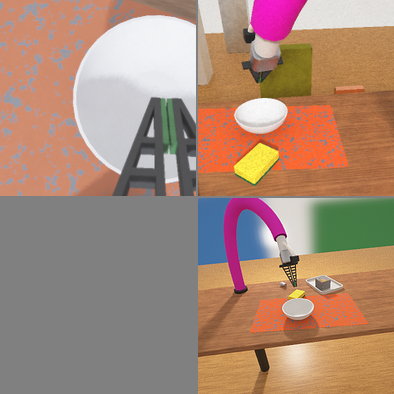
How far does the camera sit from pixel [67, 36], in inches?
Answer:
Roughly 11.2 in.
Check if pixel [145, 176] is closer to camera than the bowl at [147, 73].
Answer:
Yes.
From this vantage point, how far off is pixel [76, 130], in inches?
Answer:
Roughly 10.8 in.
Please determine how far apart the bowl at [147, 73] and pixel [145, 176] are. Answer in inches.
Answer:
Roughly 7.6 in.
